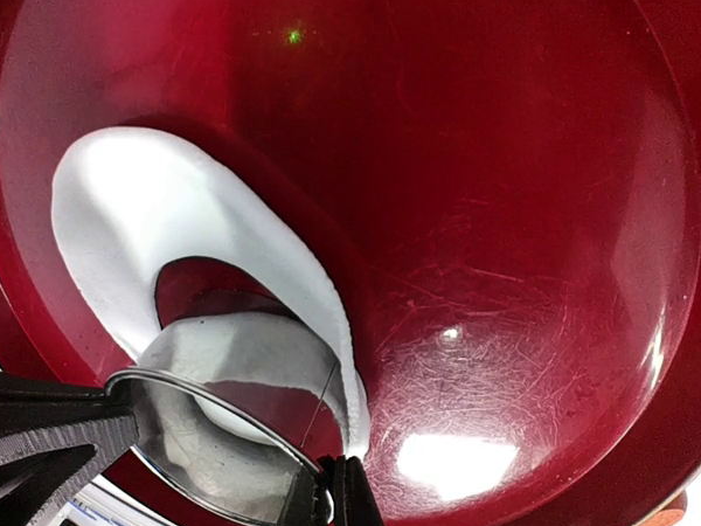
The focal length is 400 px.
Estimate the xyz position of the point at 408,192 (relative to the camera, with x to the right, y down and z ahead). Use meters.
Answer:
(0.012, -0.015, 0.082)

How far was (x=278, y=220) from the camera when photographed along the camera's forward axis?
88mm

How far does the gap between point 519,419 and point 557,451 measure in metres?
0.022

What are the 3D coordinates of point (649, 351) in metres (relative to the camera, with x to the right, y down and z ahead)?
(0.077, 0.022, 0.082)

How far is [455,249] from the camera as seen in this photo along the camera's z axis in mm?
85

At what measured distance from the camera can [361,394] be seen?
0.356ft

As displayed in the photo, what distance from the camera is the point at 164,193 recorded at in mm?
89

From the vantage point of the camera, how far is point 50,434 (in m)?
0.076

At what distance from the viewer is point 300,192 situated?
0.089m

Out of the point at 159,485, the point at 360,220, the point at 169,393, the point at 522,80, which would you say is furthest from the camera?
the point at 159,485

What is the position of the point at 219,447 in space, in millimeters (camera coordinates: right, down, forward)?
(-42, 59, 115)

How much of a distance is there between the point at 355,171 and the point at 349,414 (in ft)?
0.205

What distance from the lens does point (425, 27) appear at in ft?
0.212

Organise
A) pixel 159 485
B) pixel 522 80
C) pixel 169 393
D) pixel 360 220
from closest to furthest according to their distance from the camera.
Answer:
1. pixel 522 80
2. pixel 360 220
3. pixel 169 393
4. pixel 159 485

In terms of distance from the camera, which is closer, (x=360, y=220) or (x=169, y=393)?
(x=360, y=220)

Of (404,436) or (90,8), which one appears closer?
(90,8)

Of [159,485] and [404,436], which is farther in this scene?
[159,485]

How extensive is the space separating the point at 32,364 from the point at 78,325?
0.226 ft

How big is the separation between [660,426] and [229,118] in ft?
0.446

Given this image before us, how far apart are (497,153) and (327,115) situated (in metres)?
0.035

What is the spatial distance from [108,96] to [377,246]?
0.270 feet

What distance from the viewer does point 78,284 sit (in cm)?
11.5

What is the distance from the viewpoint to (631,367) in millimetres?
86
